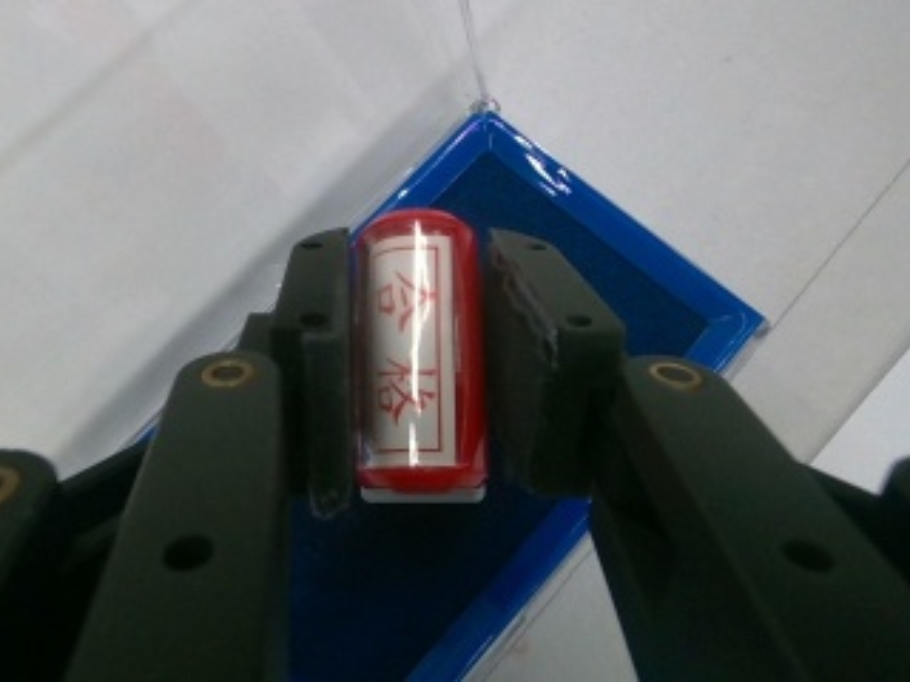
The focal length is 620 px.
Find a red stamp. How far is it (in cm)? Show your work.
Location: (422, 353)
Edge pixels: (411, 212), (423, 501)
Size in pixels = √((423 − 411)² + (501 − 212)²) = 289 px
Real size ≈ 4.9 cm
Distance from the camera = focal length × real size ÷ size in pixels = 620 × 4.9 ÷ 289 = 10.5 cm
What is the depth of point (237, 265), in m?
0.16
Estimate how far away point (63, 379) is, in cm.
15.6
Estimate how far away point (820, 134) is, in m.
0.16
